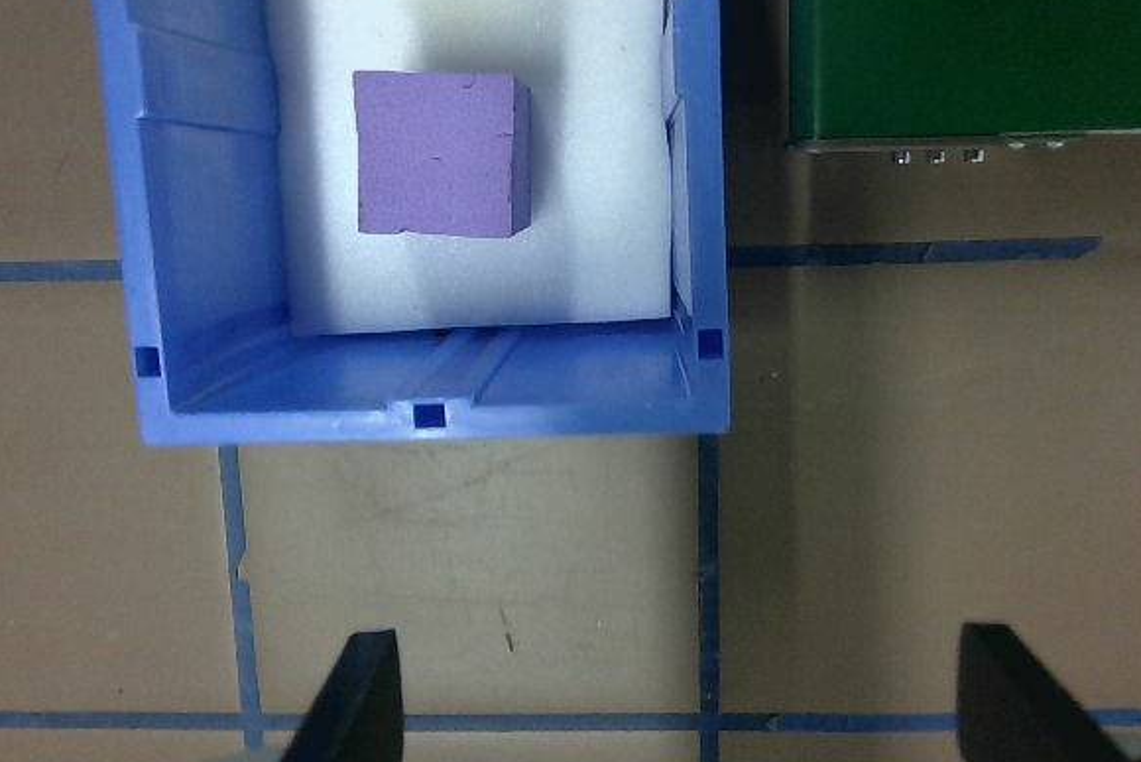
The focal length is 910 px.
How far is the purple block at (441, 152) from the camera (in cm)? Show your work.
True size ~ 5.3 cm
Opposite edges: (441, 73), (441, 235)
Size in the image = 235 - 73 = 162 px
Depth = focal length * true size / size in the image = 910 * 5.3 / 162 = 29.8 cm
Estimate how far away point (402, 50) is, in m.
0.356
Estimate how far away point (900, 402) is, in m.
0.397
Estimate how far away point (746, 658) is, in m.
0.419
